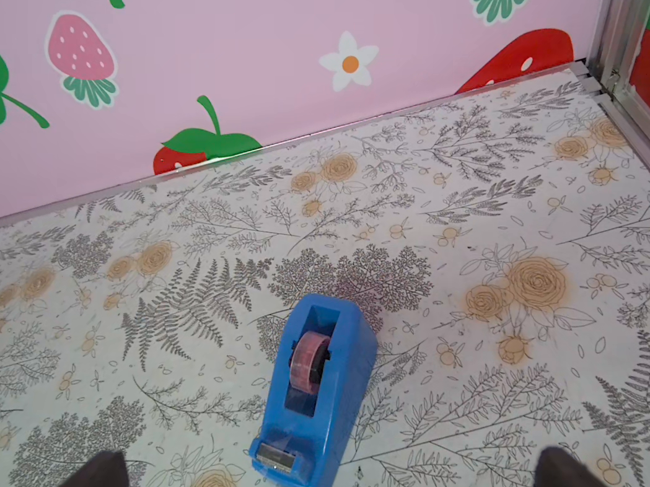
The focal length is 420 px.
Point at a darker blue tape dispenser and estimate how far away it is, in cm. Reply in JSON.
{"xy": [328, 344], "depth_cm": 28.1}
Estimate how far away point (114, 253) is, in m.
0.466
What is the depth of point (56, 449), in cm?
34.5
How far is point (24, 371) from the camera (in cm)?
40.1
